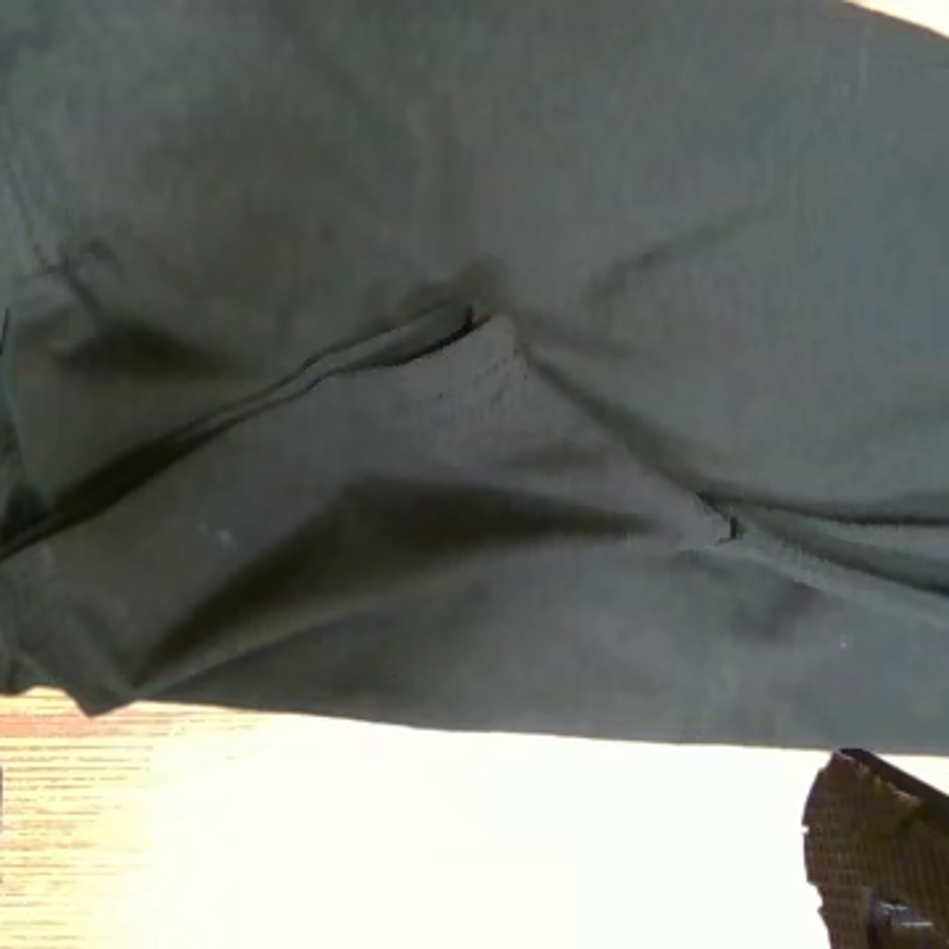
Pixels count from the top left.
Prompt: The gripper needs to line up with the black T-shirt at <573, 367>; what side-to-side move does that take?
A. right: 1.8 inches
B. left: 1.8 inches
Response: A

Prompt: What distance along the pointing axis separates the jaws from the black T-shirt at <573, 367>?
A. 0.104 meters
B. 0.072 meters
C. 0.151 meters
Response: C

